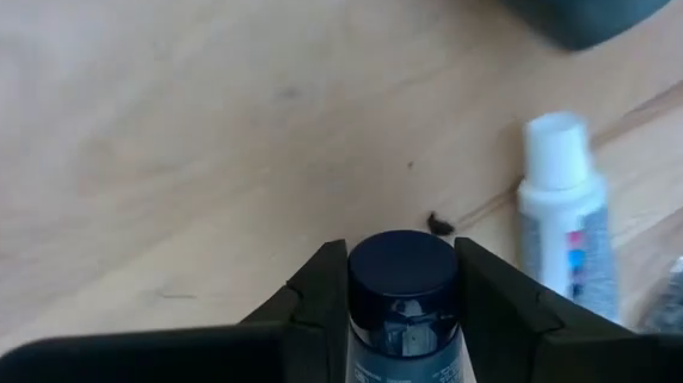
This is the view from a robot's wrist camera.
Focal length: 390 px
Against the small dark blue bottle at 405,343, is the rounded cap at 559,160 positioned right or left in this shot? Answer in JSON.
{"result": "right"}
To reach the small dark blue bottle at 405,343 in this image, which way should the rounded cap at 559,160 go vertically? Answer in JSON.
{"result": "down"}
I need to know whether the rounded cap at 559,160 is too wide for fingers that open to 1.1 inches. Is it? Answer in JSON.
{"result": false}
